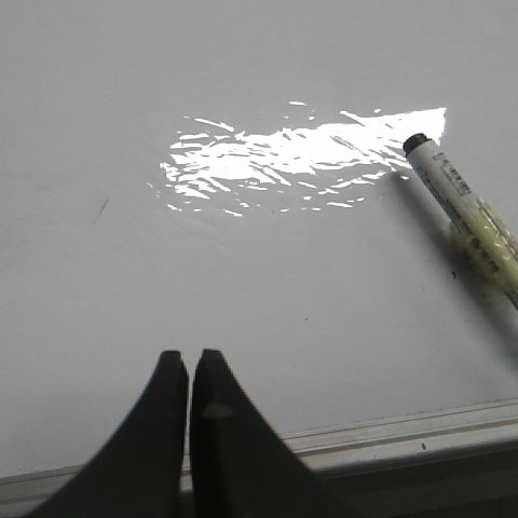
The marker near [476, 232] is located 203mm from the end effector's fingertips.
